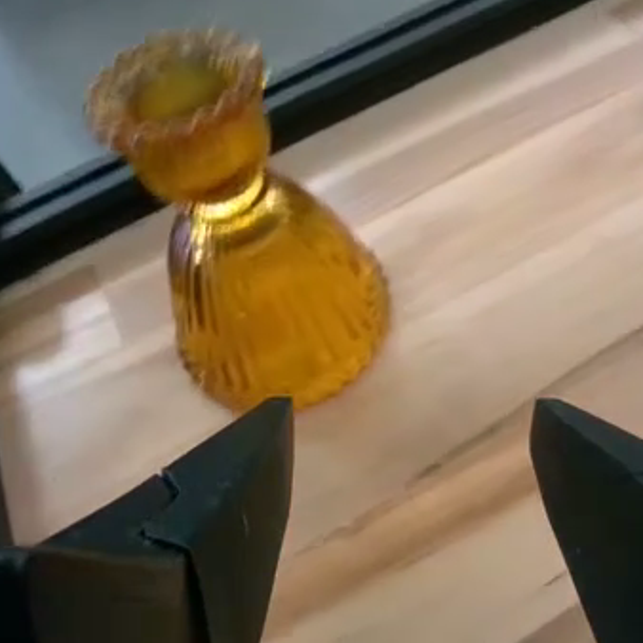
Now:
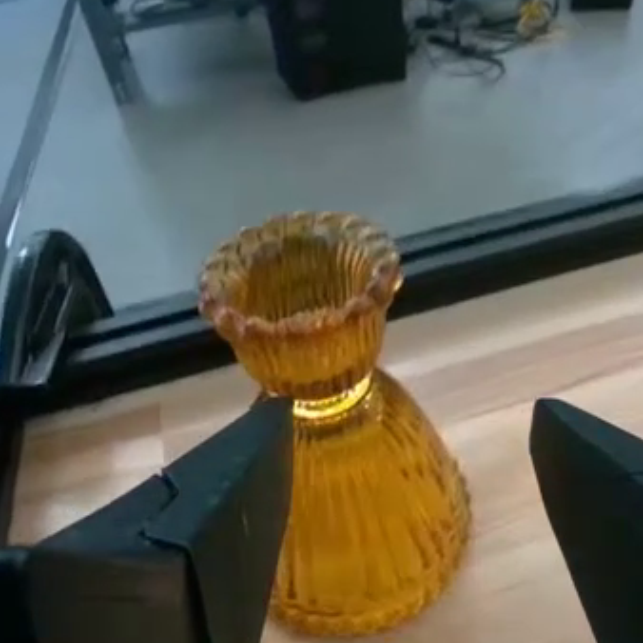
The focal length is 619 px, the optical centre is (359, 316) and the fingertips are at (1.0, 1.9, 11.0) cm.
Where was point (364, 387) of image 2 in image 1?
[266, 187]
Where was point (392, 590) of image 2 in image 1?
[330, 365]
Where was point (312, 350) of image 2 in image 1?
[202, 154]
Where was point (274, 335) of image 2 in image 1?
[162, 144]
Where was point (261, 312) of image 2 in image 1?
[146, 127]
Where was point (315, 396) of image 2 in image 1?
[223, 201]
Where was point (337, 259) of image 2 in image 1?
[208, 71]
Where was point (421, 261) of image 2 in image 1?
[306, 82]
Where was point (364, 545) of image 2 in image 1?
[301, 337]
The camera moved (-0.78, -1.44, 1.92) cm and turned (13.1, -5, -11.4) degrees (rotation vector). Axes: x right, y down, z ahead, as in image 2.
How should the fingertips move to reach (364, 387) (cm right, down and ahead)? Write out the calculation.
Same point in image 1: (266, 187)
Lens distortion: small
Corrected for the turn = (266, 187) rotated by (-13.1, 5, 11.4) degrees = (335, 320)
Parallax in y = 320 - 387 = -67 px
Pixels from centre = 320 - 316 = 4 px
Depth = (focal length * move down - pixels from centre * move ahead) / parallax = (619 * (-1.44) - 4 * 1.92) / (-67) = (-891.36 - 7.68) / (-67) = -899.04 / (-67) = 13.4 cm
Right of the camera = (x - centre x) * depth / focal length = (364 - 359) * 13.4 / 619 = 0.1 cm
Down from the camera = (y - centre y) * depth / focal length = (387 - 316) * 13.4 / 619 = 1.5 cm
From the fingertips = (right, down, depth) - fingertips = (0.1, 1.5, 13.4) - (1.0, 1.9, 11.0) = (-0.9, -0.4, 2.4) cm
Between the fingers? no
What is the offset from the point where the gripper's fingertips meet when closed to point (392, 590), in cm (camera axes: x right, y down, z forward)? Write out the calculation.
Same point in image 1: (330, 365)
Lens distortion: small
Corrected for the turn = (330, 365) rotated by (-13.1, 5, 11.4) degrees = (360, 510)
Parallax in y = 510 - 590 = -80 px
Pixels from centre = 510 - 316 = 194 px
Depth = (focal length * move down - pixels from centre * move ahead) / parallax = (619 * (-1.44) - 194 * 1.92) / (-80) = (-891.36 - 372.48) / (-80) = -1263.84 / (-80) = 15.8 cm
Right of the camera = (x - centre x) * depth / focal length = (392 - 359) * 15.8 / 619 = 0.8 cm
Down from the camera = (y - centre y) * depth / focal length = (590 - 316) * 15.8 / 619 = 7.0 cm
From the fingertips = (right, down, depth) - fingertips = (0.8, 7.0, 15.8) - (1.0, 1.9, 11.0) = (-0.2, 5.1, 4.8) cm
Between the fingers? no
